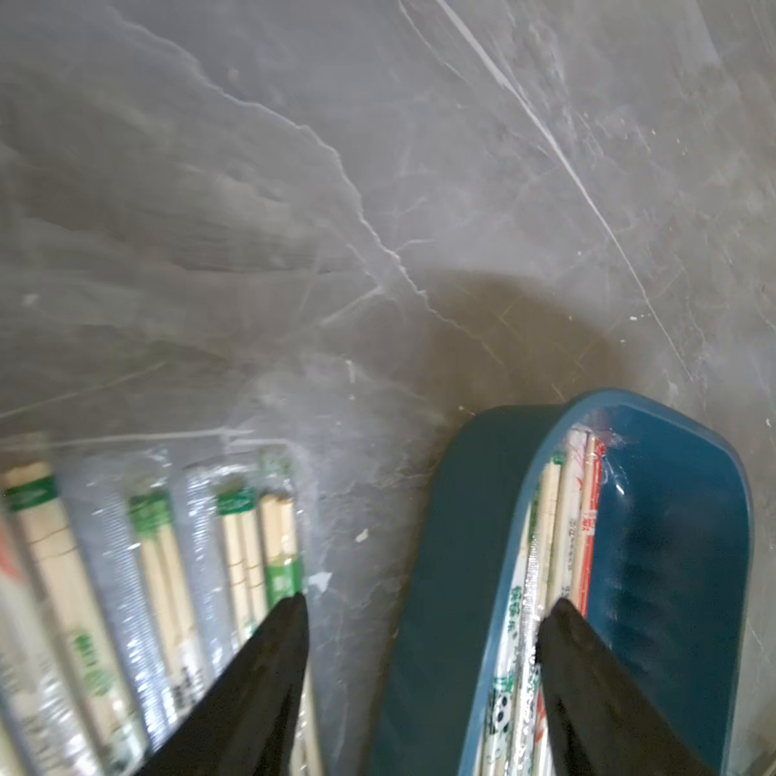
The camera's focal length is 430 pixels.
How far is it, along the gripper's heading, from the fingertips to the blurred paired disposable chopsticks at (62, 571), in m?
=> 0.022 m more.
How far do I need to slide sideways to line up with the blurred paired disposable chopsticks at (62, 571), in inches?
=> Roughly 3.9 in to the left.
